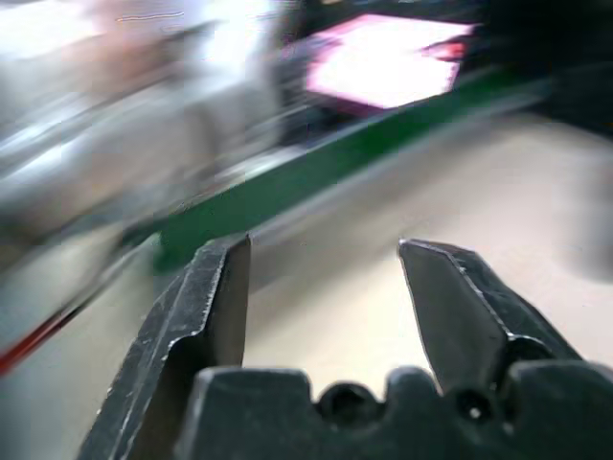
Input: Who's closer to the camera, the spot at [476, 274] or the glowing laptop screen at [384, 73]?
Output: It's the spot at [476, 274].
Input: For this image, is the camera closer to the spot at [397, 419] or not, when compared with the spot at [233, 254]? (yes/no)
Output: Yes.
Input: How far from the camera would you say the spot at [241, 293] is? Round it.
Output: Roughly 3 in.
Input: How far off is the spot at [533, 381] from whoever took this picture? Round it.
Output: It's roughly 2 in from the lens.
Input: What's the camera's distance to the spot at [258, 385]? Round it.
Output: It's 2 in away.
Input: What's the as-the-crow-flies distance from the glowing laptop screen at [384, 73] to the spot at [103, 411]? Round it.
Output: Straight line: 35 in.
